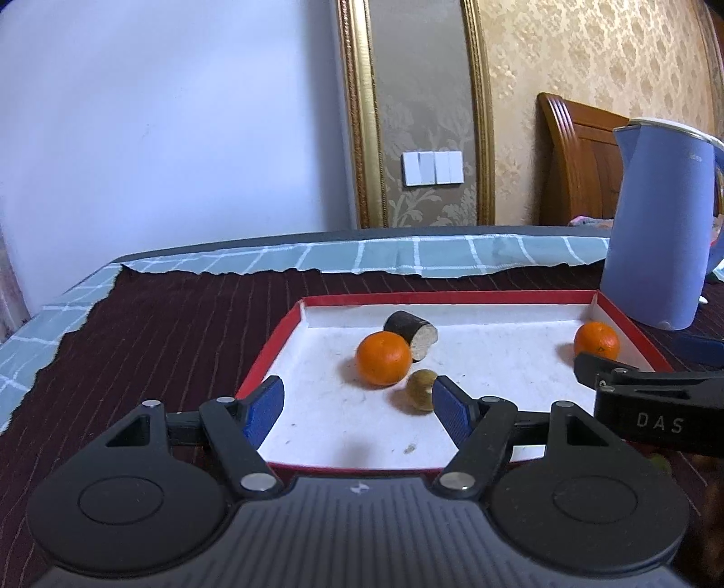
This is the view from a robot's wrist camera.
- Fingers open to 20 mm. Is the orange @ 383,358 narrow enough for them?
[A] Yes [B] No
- [B]
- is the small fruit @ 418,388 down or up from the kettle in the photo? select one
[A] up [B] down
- [B]
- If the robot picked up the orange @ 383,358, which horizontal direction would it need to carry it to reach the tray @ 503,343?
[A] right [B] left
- [A]
